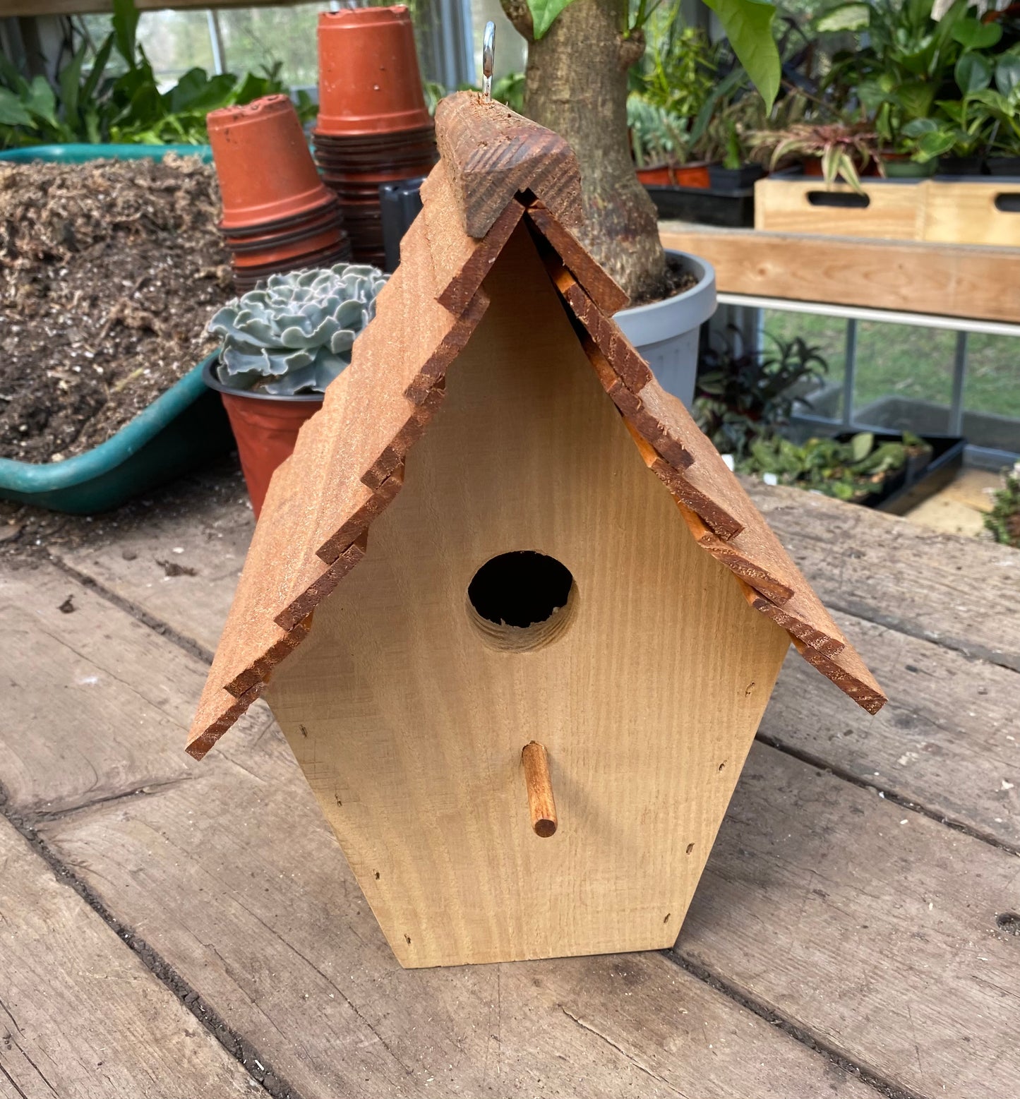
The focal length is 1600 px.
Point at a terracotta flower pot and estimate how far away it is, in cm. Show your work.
Position in the image: (262, 430)
Edge pixels: (213, 359), (258, 518)
Size in the image = sqrt((258 - 213)^2 + (518 - 359)^2) = 165 px
Actual size ≈ 8.5 cm
Distance from the camera = focal length * actual size / size in the image = 1600 * 8.5 / 165 = 82.4 cm
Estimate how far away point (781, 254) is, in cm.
110.3
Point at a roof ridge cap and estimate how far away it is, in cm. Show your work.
Position in the image: (503, 161)
Edge pixels: (435, 118), (583, 212)
Size in the image = sqrt((583 - 435)^2 + (212 - 118)^2) = 175 px
Actual size ≈ 5.2 cm
Distance from the camera = focal length * actual size / size in the image = 1600 * 5.2 / 175 = 47.5 cm
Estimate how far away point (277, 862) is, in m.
0.648
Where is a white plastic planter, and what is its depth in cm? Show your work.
Position in the image: (674, 329)
Edge pixels: (660, 384), (692, 256)
Size in the image = sqrt((692 - 660)^2 + (384 - 256)^2) = 132 px
Actual size ≈ 6.9 cm
Distance from the camera = focal length * actual size / size in the image = 1600 * 6.9 / 132 = 83.6 cm
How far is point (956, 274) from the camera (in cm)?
100.8
